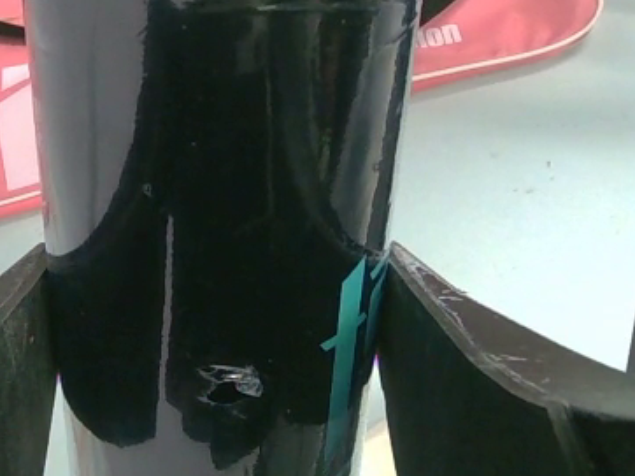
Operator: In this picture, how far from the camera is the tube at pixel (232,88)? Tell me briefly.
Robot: Around 9.1 cm.
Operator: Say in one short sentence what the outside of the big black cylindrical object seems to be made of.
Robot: It seems to be covered in shiny, smooth plastic.
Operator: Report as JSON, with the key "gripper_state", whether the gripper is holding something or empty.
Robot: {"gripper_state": "holding something"}
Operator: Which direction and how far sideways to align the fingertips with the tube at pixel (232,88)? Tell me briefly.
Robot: Just about 0.1 cm right.
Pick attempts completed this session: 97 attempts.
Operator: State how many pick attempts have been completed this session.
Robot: 97 attempts
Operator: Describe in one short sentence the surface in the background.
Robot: It is a plain, pale, whitish surface with a few small dark specks.
